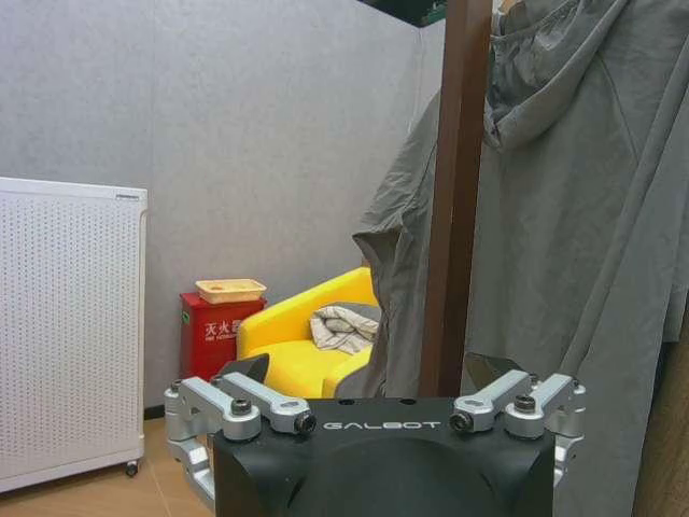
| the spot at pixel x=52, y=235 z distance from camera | 138 centimeters |
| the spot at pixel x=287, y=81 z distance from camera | 211 centimeters |
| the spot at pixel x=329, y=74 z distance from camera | 223 centimeters |
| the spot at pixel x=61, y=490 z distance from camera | 152 centimeters |
